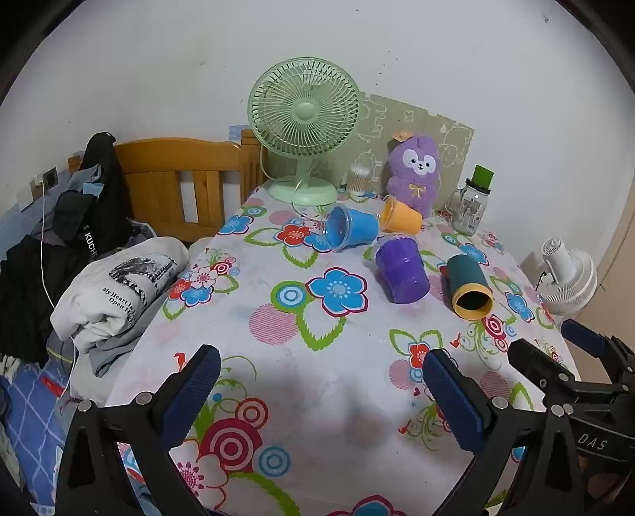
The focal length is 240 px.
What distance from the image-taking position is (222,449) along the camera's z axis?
0.159 meters

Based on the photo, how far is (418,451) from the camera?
17.4cm

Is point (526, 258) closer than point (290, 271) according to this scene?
No

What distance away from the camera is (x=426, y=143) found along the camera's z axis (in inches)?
21.11

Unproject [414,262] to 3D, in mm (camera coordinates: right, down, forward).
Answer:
(128, -20, 314)

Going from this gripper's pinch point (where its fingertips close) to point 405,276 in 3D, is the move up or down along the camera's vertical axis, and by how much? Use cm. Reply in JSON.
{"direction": "up", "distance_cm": 3.6}

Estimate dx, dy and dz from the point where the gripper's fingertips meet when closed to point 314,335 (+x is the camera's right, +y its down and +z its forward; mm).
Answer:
(-6, 32, 141)

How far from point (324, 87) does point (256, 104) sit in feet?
0.427

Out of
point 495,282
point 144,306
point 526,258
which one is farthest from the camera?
point 526,258

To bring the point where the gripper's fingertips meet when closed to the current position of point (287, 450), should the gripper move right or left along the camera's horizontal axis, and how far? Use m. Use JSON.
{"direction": "left", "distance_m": 0.027}

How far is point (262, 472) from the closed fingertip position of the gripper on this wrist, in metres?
0.137

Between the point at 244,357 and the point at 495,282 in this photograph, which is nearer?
the point at 244,357

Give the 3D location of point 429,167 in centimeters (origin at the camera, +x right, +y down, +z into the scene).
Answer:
(28.0, -28.1, 53.5)

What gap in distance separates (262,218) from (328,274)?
200 millimetres

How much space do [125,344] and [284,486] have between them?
1.254 ft

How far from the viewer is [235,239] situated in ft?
1.303

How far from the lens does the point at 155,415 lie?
0.057m

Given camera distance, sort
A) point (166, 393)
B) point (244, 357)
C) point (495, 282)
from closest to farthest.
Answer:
point (166, 393), point (244, 357), point (495, 282)

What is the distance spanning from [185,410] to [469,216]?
66.8cm

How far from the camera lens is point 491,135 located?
503mm

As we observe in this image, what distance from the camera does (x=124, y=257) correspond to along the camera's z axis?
45.0 cm

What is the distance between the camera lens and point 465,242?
532mm

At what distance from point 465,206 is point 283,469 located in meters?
0.649

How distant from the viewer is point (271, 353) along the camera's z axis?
0.247 metres

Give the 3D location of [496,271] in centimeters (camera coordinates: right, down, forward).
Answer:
(40.2, -1.2, 45.0)

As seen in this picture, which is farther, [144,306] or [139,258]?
[139,258]

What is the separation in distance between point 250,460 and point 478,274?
37.6 cm
